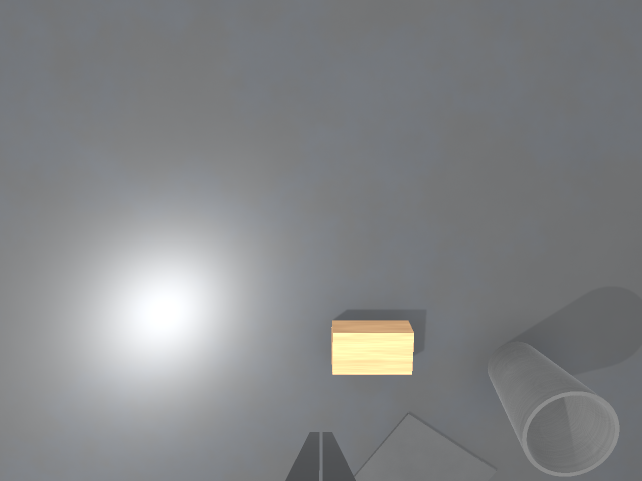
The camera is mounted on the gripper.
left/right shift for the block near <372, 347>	right 4 cm
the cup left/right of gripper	right
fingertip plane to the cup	22 cm
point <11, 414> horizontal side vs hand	left
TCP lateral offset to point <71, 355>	left 21 cm
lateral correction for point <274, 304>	left
